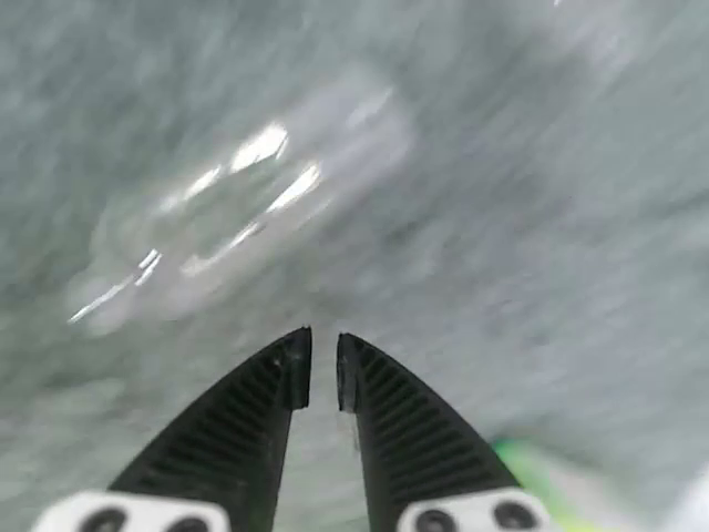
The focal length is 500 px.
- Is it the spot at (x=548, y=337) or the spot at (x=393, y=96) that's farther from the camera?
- That would be the spot at (x=548, y=337).
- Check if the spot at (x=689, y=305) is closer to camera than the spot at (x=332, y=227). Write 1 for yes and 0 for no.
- 0
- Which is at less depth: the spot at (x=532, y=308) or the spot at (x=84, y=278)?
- The spot at (x=84, y=278), I think.
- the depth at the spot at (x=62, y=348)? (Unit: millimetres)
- 171 millimetres.
